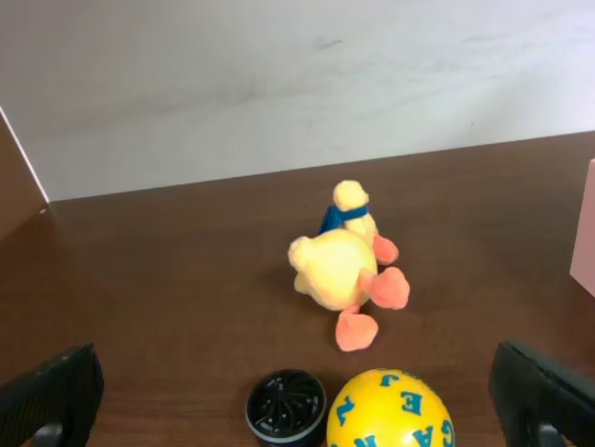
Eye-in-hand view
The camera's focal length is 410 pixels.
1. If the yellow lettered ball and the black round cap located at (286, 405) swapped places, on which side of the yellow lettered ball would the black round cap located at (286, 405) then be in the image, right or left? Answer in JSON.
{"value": "right"}
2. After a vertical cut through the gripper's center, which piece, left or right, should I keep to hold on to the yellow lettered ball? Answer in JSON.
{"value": "right"}
